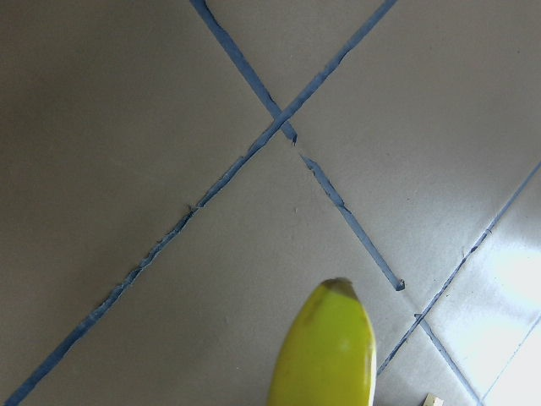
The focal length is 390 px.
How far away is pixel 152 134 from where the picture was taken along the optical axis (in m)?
0.288

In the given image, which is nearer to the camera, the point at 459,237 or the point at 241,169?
the point at 241,169

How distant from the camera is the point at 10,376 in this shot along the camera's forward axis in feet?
0.940

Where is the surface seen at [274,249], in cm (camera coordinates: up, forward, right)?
(-4.3, 38.5, 0.3)

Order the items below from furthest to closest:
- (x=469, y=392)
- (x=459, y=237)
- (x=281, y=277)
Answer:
1. (x=469, y=392)
2. (x=459, y=237)
3. (x=281, y=277)

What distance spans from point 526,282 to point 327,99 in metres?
0.627

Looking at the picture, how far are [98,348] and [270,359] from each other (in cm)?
18.7

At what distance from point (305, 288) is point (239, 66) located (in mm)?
239

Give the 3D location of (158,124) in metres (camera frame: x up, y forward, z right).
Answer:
(0.059, 0.288, -0.082)

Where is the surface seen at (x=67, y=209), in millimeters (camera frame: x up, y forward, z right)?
(-3, 273, -141)

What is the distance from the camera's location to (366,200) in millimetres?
433

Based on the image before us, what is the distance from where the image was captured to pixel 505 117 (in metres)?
0.531

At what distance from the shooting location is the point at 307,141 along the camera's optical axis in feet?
1.200

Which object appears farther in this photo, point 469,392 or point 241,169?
point 469,392

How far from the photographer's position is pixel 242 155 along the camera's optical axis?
33.3 centimetres

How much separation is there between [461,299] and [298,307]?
338mm

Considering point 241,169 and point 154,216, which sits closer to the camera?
point 154,216

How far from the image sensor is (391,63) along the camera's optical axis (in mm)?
392

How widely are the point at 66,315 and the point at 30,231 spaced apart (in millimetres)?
72

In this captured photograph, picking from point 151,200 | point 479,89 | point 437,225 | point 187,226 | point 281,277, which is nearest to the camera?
point 151,200

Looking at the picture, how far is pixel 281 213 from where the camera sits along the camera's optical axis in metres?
0.375

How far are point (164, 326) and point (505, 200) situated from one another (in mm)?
531

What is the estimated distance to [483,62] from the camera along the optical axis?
0.468m
